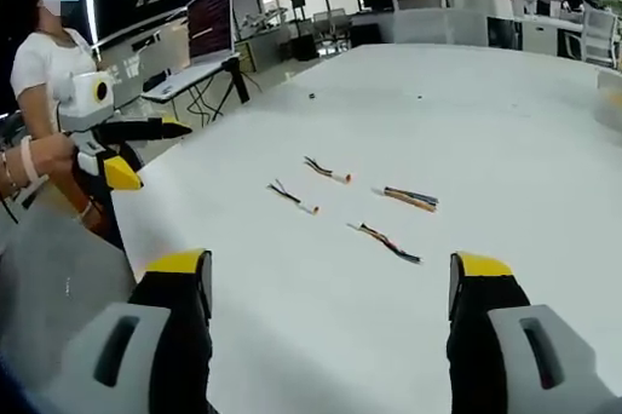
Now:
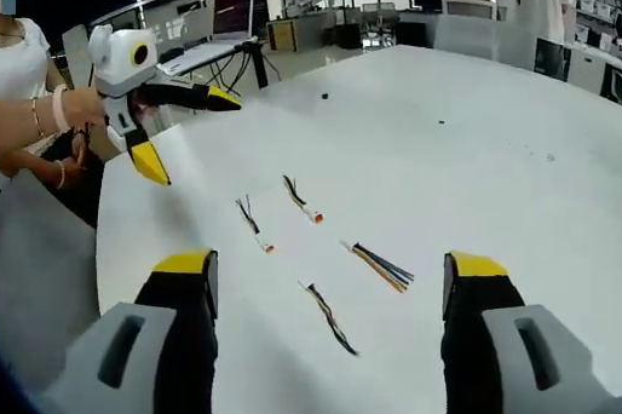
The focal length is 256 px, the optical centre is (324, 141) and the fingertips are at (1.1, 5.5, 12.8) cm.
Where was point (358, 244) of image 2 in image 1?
[387, 187]
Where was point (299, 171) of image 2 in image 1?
[315, 152]
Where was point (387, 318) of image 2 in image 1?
[430, 231]
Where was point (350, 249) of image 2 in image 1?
[382, 193]
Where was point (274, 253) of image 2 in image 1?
[319, 212]
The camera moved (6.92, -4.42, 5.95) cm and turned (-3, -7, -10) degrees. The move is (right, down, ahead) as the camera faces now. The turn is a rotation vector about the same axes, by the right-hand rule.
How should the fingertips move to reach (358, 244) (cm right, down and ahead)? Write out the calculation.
Same point in image 1: (387, 187)
Lens distortion: too large to triangulate
Depth by eye ≈ 23.6 cm
Right of the camera ≈ 3.3 cm
Down from the camera ≈ 10.1 cm
From the fingertips = (right, down, depth) - fingertips = (3.3, 10.1, 23.6) - (1.1, 5.5, 12.8) = (2.2, 4.6, 10.8) cm
Is that point where the fingertips would close? no
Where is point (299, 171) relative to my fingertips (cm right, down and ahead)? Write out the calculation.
Same point in image 1: (315, 152)
Lens distortion: small
With the camera's turn undone = (315, 152) rotated by (3, 7, 10) degrees = (346, 140)
Disparity in x = 346 - 299 = 47 px
Pixels from centre = 346 - 324 = 22 px
Depth = (focal length * move right - pixels from centre * move ahead) / disparity = (256 * 6.92 - 22 * 5.95) / 47 = (1771.52 - 130.9) / 47 = 1640.62 / 47 = 34.9 cm
Right of the camera = (x - centre x) * depth / focal length = (299 - 324) * 34.9 / 256 = -3.4 cm
Down from the camera = (y - centre y) * depth / focal length = (171 - 141) * 34.9 / 256 = 4.1 cm
From the fingertips = (right, down, depth) - fingertips = (-3.4, 4.1, 34.9) - (1.1, 5.5, 12.8) = (-4.5, -1.4, 22.1) cm
Is that point where the fingertips would close? no
